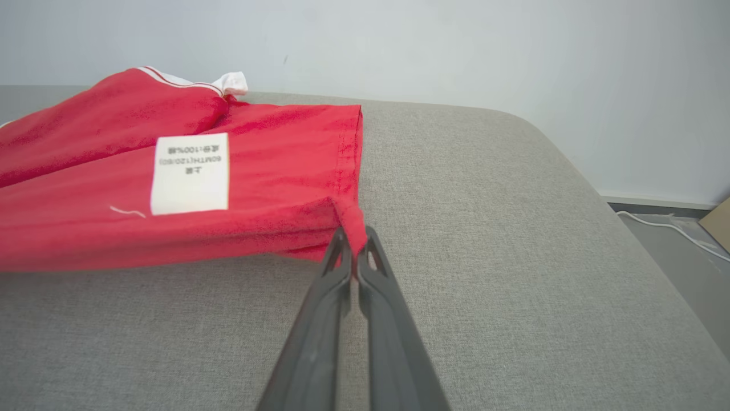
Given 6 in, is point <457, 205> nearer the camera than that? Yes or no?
No
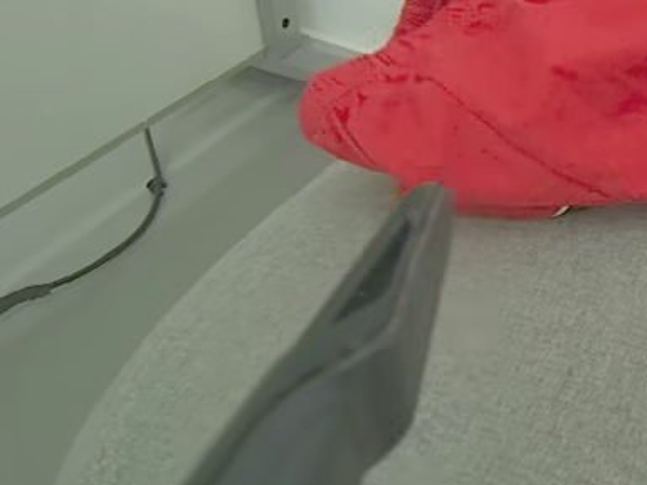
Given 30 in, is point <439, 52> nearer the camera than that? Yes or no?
Yes
